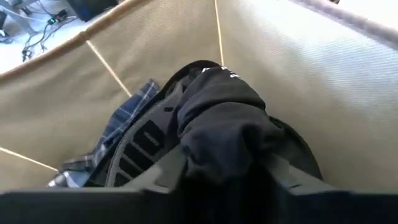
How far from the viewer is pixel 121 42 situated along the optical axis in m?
0.20

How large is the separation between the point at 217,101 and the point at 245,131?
2.0 cm

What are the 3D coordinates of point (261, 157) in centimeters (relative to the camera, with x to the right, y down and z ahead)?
(2.5, 1.7, 8.1)

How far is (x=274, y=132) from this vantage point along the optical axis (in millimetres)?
84

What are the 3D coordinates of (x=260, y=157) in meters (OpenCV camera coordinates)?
(0.024, 0.017, 0.081)

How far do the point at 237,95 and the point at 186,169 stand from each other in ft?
0.14

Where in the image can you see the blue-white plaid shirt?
(124, 127)

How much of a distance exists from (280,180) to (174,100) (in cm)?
8.0

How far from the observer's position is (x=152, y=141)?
12.5 centimetres

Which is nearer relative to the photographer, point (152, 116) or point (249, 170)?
point (249, 170)

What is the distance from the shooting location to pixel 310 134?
0.20 meters

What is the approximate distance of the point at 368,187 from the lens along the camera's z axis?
0.565ft

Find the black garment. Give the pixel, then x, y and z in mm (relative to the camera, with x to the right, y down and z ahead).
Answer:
(221, 133), at (8, 7, 76)

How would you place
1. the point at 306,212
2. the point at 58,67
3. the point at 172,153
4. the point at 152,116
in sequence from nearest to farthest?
the point at 306,212 < the point at 172,153 < the point at 152,116 < the point at 58,67

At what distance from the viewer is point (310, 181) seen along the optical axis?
6.2 cm

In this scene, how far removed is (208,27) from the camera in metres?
0.23

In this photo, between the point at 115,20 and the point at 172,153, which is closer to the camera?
the point at 172,153

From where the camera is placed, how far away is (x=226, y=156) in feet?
0.24

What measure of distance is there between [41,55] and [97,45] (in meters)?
0.04
